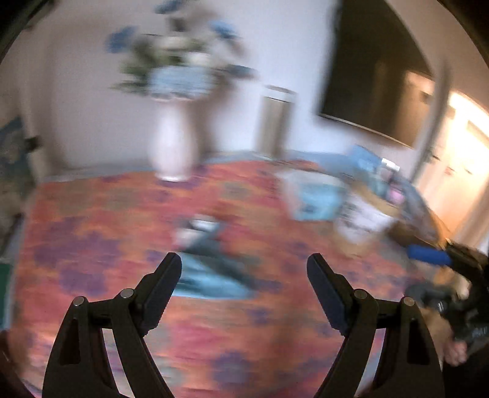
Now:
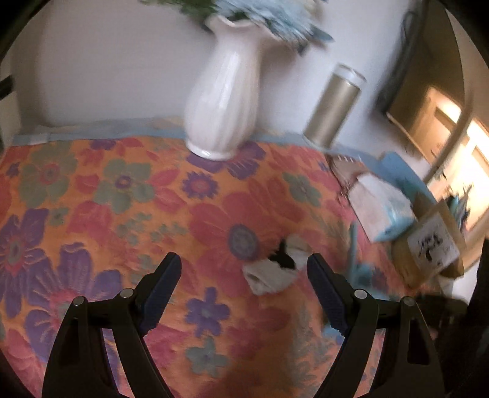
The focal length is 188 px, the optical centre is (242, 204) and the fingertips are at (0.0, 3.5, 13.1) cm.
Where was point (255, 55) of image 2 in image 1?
[183, 111]
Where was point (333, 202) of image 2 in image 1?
[262, 197]
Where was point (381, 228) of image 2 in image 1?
[298, 209]
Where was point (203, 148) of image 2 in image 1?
[165, 174]
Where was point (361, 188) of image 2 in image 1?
[286, 183]
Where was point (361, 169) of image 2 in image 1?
[293, 169]
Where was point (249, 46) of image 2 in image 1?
[175, 109]
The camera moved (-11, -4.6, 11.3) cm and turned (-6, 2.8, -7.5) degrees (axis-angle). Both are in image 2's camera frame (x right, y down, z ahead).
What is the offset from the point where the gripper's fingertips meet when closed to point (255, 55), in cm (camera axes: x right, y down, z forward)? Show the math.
In image 1: (183, 111)
Lens distortion: too large to triangulate
Depth by eye ≈ 15.4 cm
Right of the camera ≈ 1.4 cm
Down from the camera ≈ -15.8 cm
Offset = (right, down, depth) - fingertips = (1.4, -15.8, 15.4) - (0.0, 3.5, 13.1) = (1.4, -19.3, 2.3) cm
If I closed now, would that point be between the fingertips? no
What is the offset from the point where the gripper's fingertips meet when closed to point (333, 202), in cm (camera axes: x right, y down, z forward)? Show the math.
In image 1: (262, 197)
Lens distortion: too large to triangulate
Depth by eye ≈ 25.5 cm
Right of the camera ≈ 13.4 cm
Down from the camera ≈ -0.3 cm
Offset = (right, down, depth) - fingertips = (13.4, -0.3, 25.5) - (0.0, 3.5, 13.1) = (13.4, -3.8, 12.4) cm
If I closed now, would that point be between the fingertips? no
